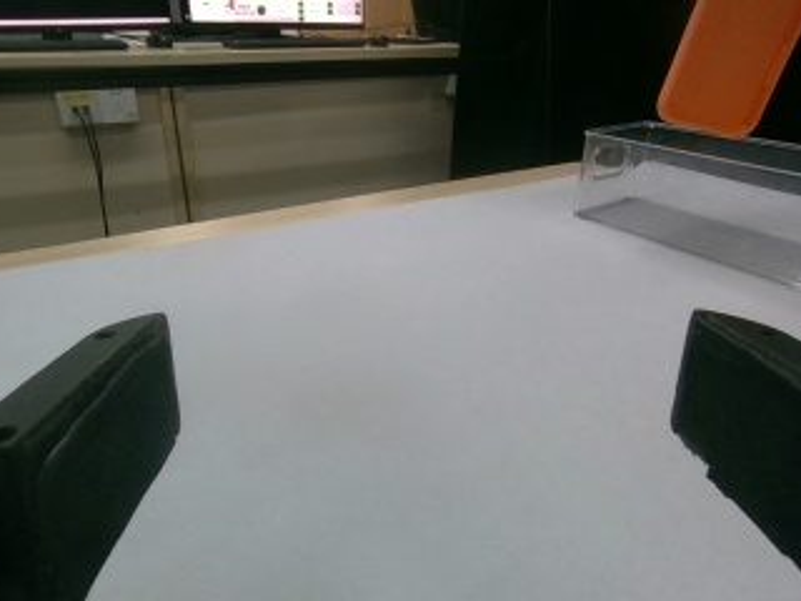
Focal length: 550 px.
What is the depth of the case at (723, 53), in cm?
39.3
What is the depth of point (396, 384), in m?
0.261
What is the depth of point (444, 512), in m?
0.193
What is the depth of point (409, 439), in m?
0.227
